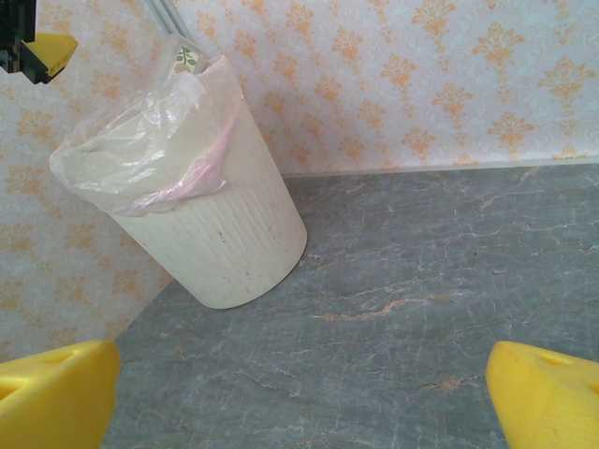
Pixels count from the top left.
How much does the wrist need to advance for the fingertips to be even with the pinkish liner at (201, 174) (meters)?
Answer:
0.333 m.
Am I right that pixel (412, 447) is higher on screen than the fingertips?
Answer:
No.
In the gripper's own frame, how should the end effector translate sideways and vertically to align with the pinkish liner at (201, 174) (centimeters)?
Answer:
Left by 11.7 cm and down by 6.3 cm.
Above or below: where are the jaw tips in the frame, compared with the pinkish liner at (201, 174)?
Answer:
Below.
